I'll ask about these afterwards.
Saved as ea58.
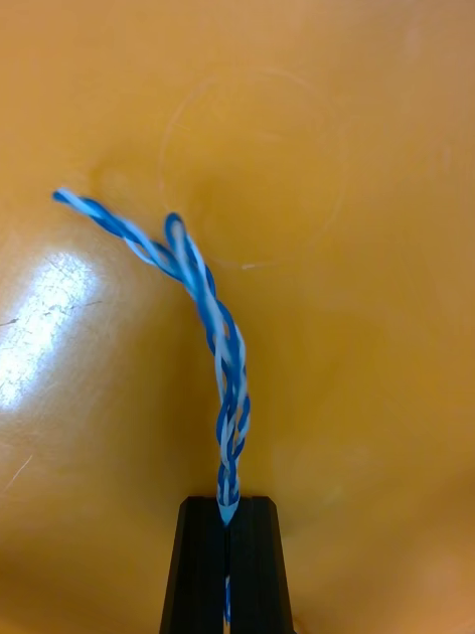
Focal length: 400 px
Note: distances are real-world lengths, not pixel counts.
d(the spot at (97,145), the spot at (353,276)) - 5.2 cm
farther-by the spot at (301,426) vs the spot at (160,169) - 2.1 cm
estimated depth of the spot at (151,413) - 9.0 cm
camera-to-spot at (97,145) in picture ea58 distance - 6.8 cm
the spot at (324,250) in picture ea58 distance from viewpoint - 7.5 cm
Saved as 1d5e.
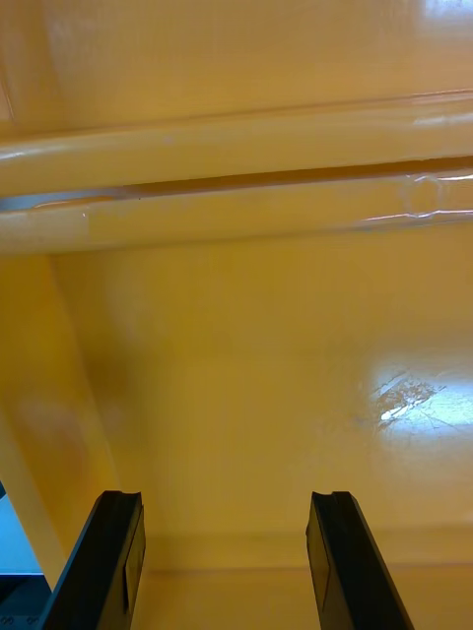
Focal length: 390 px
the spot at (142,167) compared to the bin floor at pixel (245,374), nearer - the spot at (142,167)
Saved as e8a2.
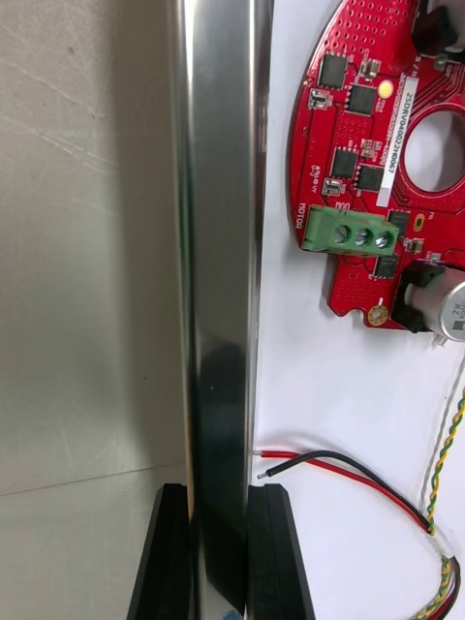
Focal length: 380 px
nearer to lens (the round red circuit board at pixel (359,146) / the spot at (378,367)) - the round red circuit board at pixel (359,146)
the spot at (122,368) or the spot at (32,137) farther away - the spot at (122,368)
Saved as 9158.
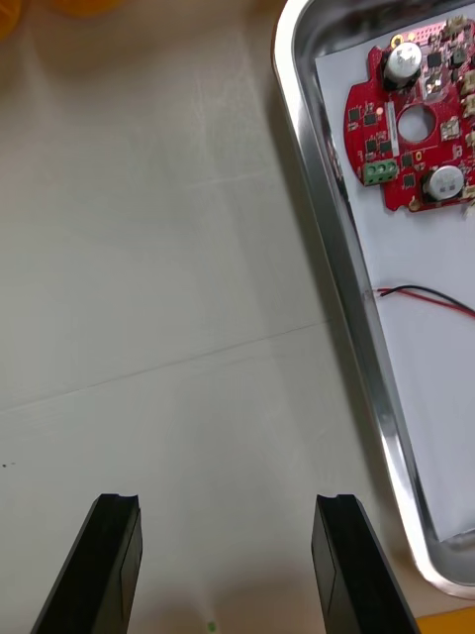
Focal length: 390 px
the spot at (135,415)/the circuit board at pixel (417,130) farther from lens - the spot at (135,415)
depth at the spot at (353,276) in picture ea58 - 7.7 cm
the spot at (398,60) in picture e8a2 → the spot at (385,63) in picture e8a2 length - 0.3 cm
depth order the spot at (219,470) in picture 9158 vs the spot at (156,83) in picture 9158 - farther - the spot at (219,470) in picture 9158
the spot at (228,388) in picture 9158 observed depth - 24.0 cm
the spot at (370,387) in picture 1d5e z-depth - 22.3 cm
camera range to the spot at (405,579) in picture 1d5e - 28.1 cm
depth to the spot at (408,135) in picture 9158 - 20.5 cm
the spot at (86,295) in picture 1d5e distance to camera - 20.4 cm
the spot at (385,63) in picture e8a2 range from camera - 8.3 cm
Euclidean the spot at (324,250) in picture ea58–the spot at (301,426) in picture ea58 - 4.1 cm
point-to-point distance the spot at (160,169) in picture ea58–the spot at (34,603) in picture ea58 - 13.1 cm
